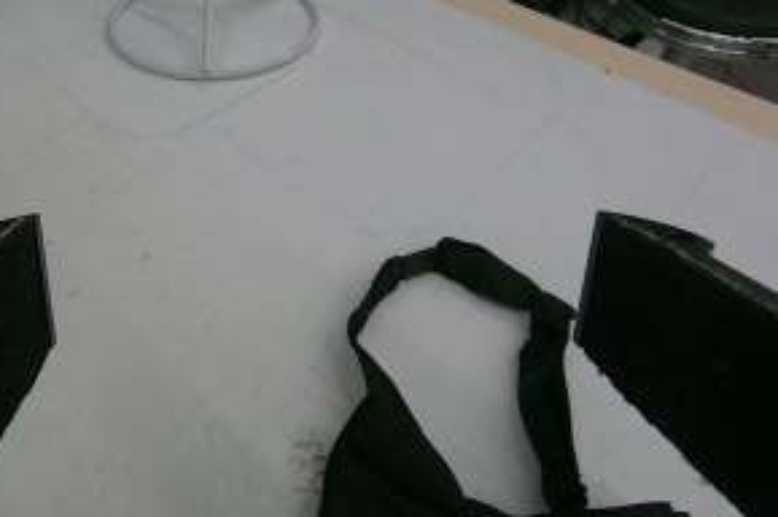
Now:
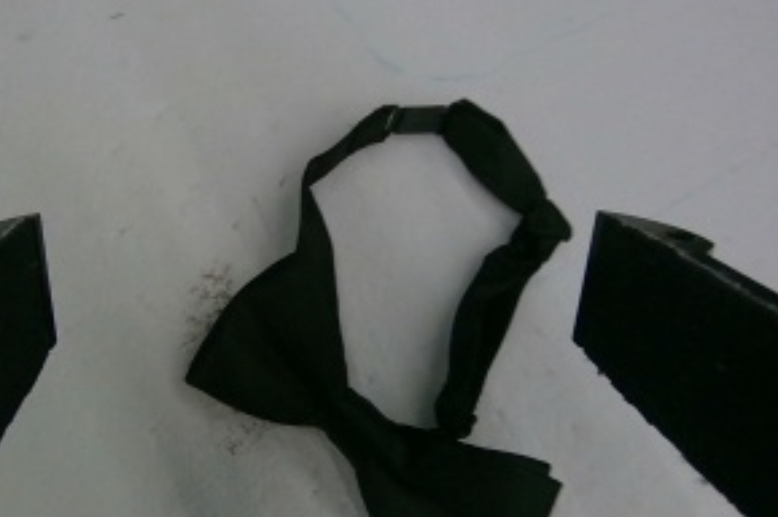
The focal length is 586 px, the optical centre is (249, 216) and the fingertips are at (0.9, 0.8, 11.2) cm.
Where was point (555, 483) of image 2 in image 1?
[683, 514]
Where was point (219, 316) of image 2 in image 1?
[323, 477]
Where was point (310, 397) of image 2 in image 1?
out of view
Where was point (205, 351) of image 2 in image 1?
[325, 515]
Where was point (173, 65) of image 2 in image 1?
[205, 281]
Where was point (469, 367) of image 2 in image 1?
[558, 447]
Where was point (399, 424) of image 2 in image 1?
[523, 516]
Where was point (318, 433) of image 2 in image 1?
out of view
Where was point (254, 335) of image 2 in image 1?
[362, 478]
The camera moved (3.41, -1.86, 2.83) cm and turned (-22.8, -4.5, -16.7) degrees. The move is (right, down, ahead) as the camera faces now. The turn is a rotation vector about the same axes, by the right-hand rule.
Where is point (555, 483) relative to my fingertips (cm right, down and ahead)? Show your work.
In image 1: (683, 514)
Lens distortion: small
Without the rotation = (683, 514) rotated by (22.8, 4.5, 16.7) degrees = (623, 373)
Disparity in y = 373 - 483 = -110 px
Pixels from centre = 373 - 216 = 157 px
Depth = (focal length * move down - pixels from centre * move ahead) / disparity = (586 * (-1.86) - 157 * 2.83) / (-110) = (-1089.96 - 444.31) / (-110) = -1534.27 / (-110) = 13.9 cm
Right of the camera = (x - centre x) * depth / focal length = (555 - 249) * 13.9 / 586 = 7.3 cm
Down from the camera = (y - centre y) * depth / focal length = (483 - 216) * 13.9 / 586 = 6.3 cm
Offset = (right, down, depth) - fingertips = (7.3, 6.3, 13.9) - (0.9, 0.8, 11.2) = (6.4, 5.5, 2.7) cm
Between the fingers? no
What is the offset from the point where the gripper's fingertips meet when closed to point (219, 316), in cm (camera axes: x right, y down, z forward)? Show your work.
In image 1: (323, 477)
Lens distortion: small
Without the rotation = (323, 477) rotated by (22.8, 4.5, 16.7) degrees = (321, 248)
Disparity in x = 321 - 219 = 102 px
Pixels from centre = 321 - 249 = 72 px
Depth = (focal length * move right - pixels from centre * move ahead) / disparity = (586 * 3.41 - 72 * 2.83) / 102 = (1998.26 - 203.76) / 102 = 1794.5 / 102 = 17.6 cm
Right of the camera = (x - centre x) * depth / focal length = (219 - 249) * 17.6 / 586 = -0.9 cm
Down from the camera = (y - centre y) * depth / focal length = (316 - 216) * 17.6 / 586 = 3.0 cm
Offset = (right, down, depth) - fingertips = (-0.9, 3.0, 17.6) - (0.9, 0.8, 11.2) = (-1.8, 2.2, 6.4) cm
Between the fingers? no
